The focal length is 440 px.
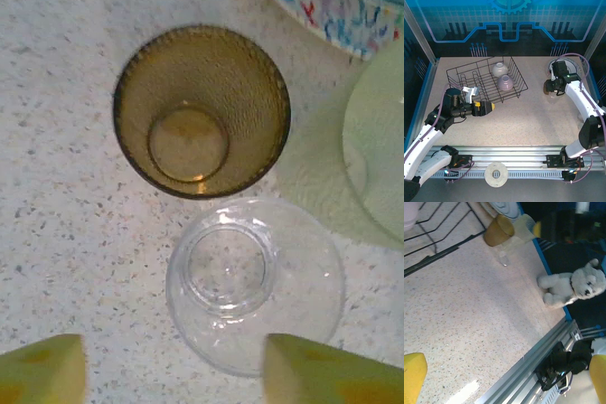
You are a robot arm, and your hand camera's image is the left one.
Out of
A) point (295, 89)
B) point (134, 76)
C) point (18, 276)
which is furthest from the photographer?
point (295, 89)

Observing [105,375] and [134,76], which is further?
[105,375]

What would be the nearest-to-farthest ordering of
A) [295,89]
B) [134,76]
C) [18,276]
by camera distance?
[134,76] → [18,276] → [295,89]

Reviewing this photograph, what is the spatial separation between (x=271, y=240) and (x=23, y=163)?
0.152 metres

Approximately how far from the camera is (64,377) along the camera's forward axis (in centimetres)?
7.4

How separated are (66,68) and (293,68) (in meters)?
0.136

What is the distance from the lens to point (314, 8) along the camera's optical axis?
250 mm

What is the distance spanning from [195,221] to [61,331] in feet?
0.327

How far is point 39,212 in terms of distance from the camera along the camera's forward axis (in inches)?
9.72

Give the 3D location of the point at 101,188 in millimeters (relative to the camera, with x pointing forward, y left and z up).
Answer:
(251, 59, 8)

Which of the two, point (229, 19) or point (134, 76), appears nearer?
point (134, 76)

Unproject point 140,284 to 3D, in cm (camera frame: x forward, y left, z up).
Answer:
(25.2, 3.6, -4.8)

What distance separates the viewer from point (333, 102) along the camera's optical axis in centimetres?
17.7

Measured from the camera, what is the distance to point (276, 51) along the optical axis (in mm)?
265

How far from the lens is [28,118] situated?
248 millimetres

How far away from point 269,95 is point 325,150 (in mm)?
38

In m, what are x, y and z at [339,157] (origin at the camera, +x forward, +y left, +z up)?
(0.154, -0.047, 0.015)

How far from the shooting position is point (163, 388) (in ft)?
0.823

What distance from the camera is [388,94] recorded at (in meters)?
0.158

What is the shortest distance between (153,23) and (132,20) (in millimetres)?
13

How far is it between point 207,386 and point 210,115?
0.156 meters

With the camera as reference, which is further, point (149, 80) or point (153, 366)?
point (153, 366)

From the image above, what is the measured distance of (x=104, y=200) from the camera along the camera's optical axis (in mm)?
251
